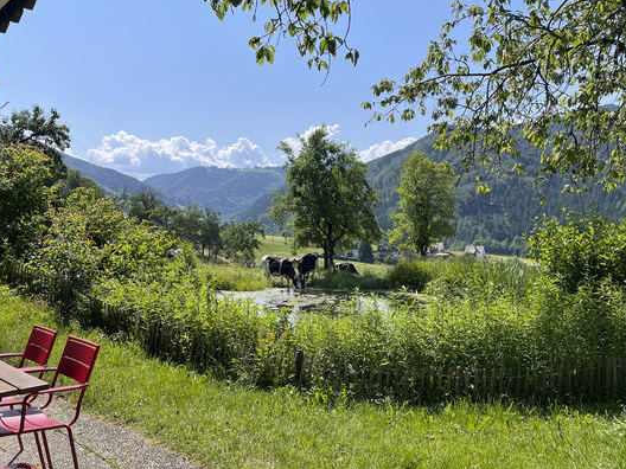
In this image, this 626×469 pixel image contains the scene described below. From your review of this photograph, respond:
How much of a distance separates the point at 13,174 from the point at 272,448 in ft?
36.5

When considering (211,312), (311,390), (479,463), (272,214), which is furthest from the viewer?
(272,214)

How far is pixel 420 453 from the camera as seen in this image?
3.49 meters

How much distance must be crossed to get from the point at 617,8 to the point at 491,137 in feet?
7.03

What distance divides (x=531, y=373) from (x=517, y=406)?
0.68 m

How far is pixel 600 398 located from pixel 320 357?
11.8 ft

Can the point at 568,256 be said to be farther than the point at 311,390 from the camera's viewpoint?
Yes

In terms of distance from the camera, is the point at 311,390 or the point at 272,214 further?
the point at 272,214

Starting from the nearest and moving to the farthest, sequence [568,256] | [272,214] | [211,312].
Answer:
[211,312], [568,256], [272,214]

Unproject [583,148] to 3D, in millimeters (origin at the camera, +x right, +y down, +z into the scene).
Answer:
(3818, -1212, 6024)

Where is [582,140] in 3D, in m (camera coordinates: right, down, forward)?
(4.30, -1.50, 6.82)

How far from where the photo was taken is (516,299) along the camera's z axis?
732 centimetres

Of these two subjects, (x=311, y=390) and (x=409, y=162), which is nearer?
(x=311, y=390)

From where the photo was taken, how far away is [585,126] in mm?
6704

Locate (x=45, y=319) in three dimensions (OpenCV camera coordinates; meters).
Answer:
(-4.44, 1.41, 7.00)

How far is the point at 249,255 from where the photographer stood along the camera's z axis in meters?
73.8

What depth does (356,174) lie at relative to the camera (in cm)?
2555

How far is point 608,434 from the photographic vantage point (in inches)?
154

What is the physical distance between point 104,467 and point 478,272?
8807mm

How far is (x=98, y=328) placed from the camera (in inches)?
274

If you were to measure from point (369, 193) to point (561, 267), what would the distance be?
1926cm

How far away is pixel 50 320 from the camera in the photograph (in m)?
6.95

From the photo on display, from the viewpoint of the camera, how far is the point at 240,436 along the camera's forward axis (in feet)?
12.2
